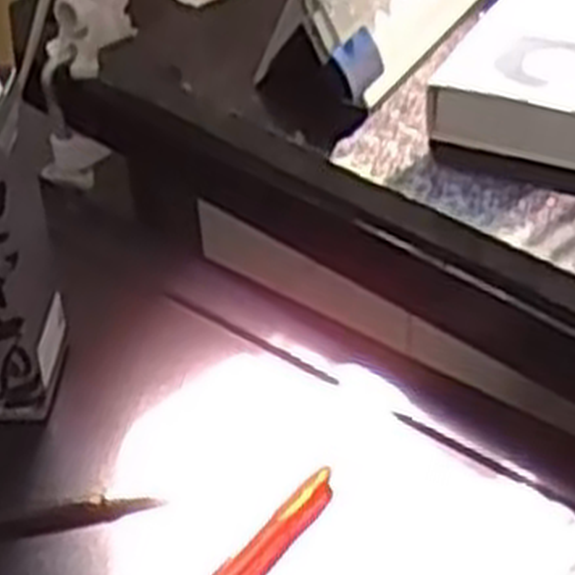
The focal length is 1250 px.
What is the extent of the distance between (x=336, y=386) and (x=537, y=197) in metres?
0.113

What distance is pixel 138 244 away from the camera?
62.1 centimetres

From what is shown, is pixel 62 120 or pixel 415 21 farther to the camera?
pixel 62 120

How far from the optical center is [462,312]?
502mm

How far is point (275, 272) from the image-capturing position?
574 millimetres

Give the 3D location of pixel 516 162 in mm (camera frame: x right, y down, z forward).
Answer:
(94, -52, 521)

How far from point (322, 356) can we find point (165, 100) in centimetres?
15.3

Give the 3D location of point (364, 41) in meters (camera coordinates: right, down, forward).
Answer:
(0.034, -0.109, 0.558)

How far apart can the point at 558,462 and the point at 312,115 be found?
20.2cm

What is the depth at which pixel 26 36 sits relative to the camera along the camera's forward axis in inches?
25.33

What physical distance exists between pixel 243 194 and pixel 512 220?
0.473 feet

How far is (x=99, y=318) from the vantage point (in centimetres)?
56.4

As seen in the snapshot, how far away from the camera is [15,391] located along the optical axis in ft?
1.650

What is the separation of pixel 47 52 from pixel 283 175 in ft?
0.556

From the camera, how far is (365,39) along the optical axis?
55.8cm

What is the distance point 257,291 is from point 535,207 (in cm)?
14.0

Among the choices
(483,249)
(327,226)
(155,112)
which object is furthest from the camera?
(155,112)

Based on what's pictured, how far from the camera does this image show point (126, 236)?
0.628 m

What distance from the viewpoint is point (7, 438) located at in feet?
1.699

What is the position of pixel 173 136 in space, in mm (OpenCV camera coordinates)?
(-55, -73, 601)

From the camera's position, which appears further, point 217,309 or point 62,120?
point 62,120

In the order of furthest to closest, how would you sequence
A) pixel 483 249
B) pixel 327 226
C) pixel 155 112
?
1. pixel 155 112
2. pixel 327 226
3. pixel 483 249
